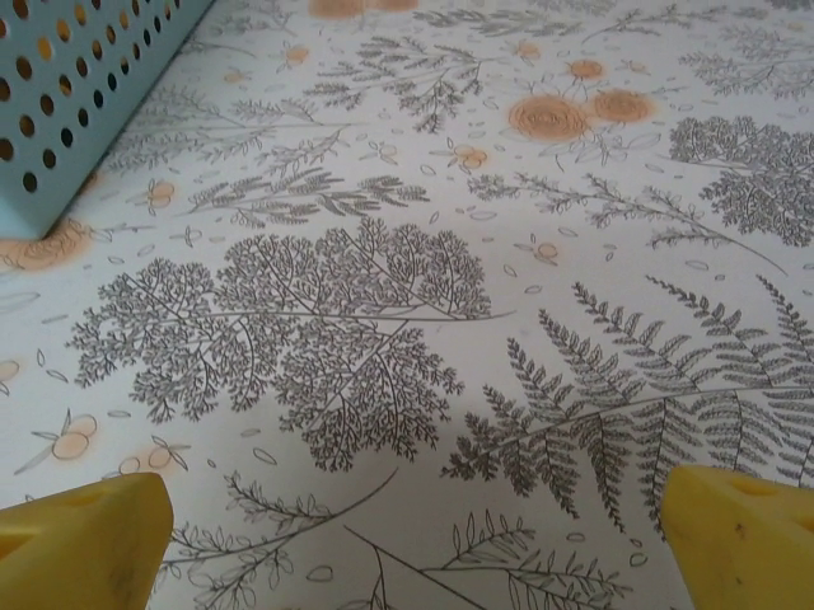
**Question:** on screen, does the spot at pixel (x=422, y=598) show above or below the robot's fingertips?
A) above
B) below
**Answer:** B)

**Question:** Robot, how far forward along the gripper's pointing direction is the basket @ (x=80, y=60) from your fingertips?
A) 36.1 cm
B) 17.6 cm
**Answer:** B)

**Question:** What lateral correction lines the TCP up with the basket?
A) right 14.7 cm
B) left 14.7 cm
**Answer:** B)

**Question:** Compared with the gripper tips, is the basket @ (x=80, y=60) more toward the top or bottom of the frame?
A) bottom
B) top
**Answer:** B)

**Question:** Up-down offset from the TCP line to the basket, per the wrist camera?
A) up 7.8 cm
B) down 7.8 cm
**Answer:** A)

